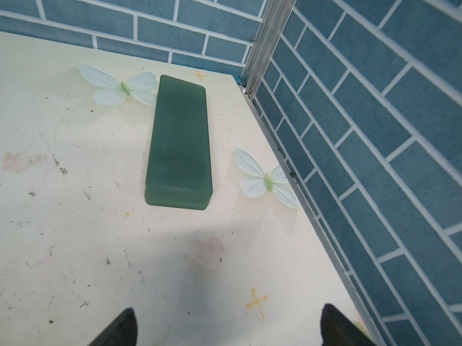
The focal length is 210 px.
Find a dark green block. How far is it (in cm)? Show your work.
Pixel: (179, 169)
Endpoints: (151, 139), (209, 145)
Size in the image = √((209 - 151)² + (145 - 139)²) = 58 px
Physical size ≈ 6.5 cm
Distance = focal length · physical size / size in the image = 210 · 6.5 / 58 = 23.5 cm
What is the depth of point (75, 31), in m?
0.327
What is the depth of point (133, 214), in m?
0.208
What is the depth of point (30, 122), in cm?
22.4
